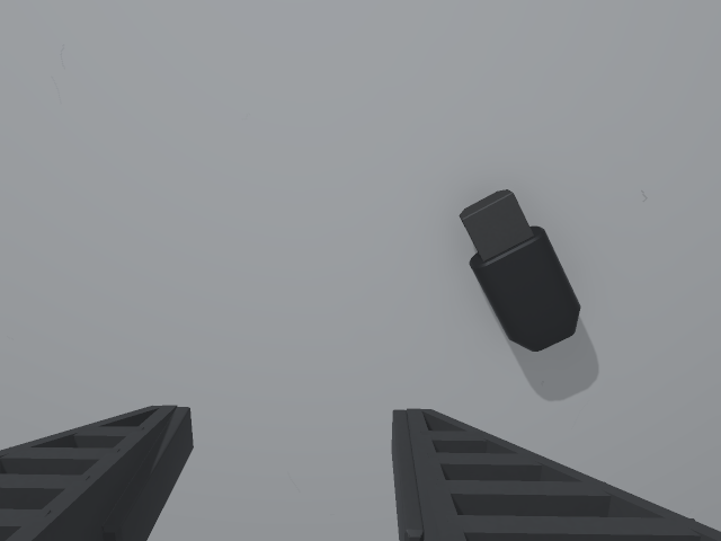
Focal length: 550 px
The hand-frame displacement from the fingertips to the plug seen at (519, 273) is five centimetres to the right, one centimetre up and six centimetres forward.
The point at (143, 281) lies ahead of the gripper tips, along the gripper axis, by seven centimetres.
To line the gripper up with the point at (197, 176), it needs to move three centimetres to the left.
According to the wrist camera, the point at (682, 92) sits relative to the claw's center line at five centimetres up.
Aiming the tool tip at the point at (143, 281) without moving forward requires five centimetres to the left and zero centimetres up.
